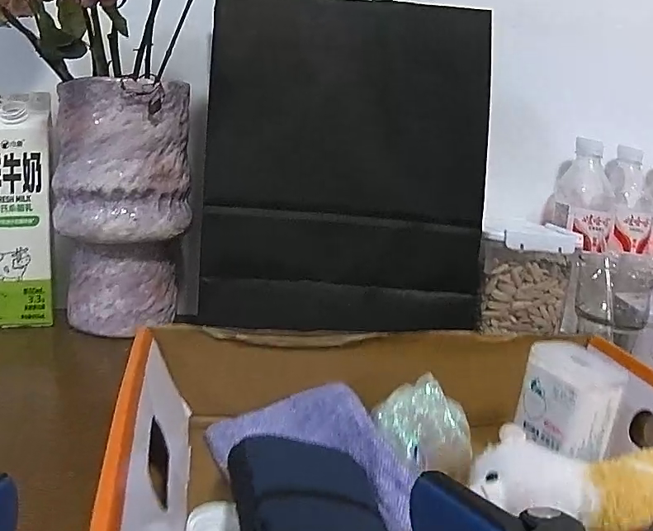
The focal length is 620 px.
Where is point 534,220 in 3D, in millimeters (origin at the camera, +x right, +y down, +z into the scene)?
(243, -55, 690)

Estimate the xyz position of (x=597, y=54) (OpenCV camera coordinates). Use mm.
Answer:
(329, -252, 655)

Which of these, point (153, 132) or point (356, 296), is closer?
point (153, 132)

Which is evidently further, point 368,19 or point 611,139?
point 611,139

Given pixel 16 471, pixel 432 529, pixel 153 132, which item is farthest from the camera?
pixel 153 132

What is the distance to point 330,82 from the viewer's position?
0.535 metres

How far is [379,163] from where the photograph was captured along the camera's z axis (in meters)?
0.548

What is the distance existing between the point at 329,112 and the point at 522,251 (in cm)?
22.3

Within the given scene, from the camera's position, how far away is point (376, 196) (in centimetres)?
55.3

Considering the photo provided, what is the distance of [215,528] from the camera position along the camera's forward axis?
263 mm

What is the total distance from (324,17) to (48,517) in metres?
0.457

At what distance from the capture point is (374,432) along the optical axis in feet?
1.102

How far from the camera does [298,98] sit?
534 millimetres

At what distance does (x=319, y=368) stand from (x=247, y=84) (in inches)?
10.49

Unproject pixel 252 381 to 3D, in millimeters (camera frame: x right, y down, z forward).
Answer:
(-48, 76, 397)

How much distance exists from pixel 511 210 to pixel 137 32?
1.449ft

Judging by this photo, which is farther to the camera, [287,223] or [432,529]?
[287,223]

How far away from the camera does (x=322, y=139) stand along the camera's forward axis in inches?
21.34

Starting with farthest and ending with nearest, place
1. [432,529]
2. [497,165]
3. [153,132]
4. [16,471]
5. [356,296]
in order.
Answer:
[497,165], [356,296], [153,132], [16,471], [432,529]

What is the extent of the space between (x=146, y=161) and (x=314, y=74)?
6.58 inches

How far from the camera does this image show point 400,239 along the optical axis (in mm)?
560

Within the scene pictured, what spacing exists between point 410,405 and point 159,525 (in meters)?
0.158

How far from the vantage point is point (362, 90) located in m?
0.537
